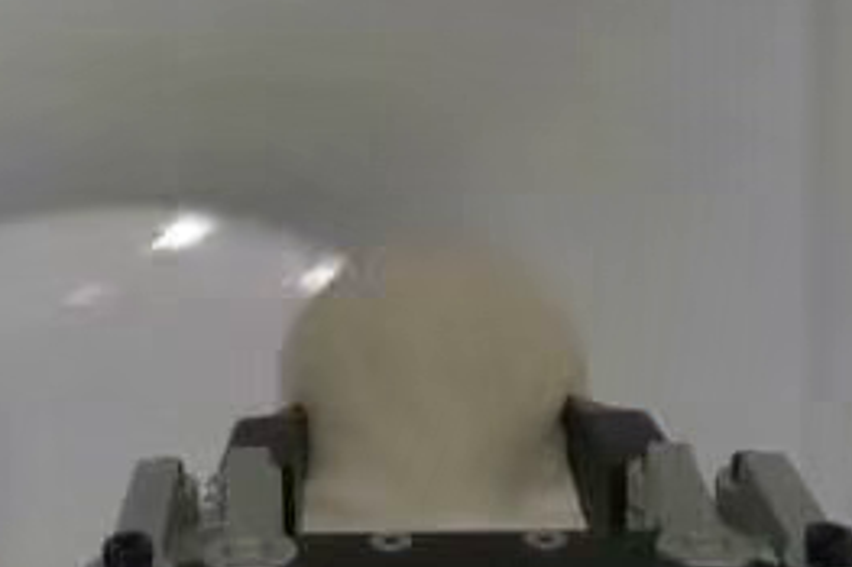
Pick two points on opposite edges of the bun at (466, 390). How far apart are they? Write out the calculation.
Real size ≈ 6.7 cm
Endpoints: (283, 390), (584, 390)
Size in the image = 584 - 283 = 301 px
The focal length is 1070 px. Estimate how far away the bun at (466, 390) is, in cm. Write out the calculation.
Distance from the camera = focal length · real size / size in the image = 1070 · 6.7 / 301 = 23.8 cm
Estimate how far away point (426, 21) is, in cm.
44.8
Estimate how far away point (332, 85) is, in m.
0.434
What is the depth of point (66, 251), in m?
0.374
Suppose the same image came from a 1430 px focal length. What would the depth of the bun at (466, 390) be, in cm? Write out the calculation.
Distance from the camera = focal length · real size / size in the image = 1430 · 6.7 / 301 = 31.8 cm
